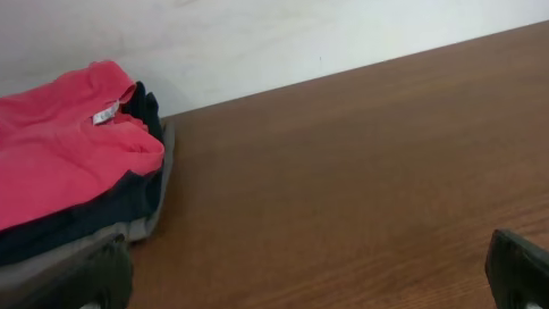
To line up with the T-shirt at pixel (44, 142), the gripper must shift left.
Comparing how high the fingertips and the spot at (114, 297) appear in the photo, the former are higher.
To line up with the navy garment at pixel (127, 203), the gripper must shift left.
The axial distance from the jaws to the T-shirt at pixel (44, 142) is 241 millimetres.
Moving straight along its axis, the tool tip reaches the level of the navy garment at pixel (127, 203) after 209 millimetres.
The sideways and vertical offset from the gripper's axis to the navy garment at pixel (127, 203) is 176 millimetres left and 153 millimetres down.
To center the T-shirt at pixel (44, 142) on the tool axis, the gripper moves 262 millimetres left and 105 millimetres down.
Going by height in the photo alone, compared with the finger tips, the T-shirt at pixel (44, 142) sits higher.
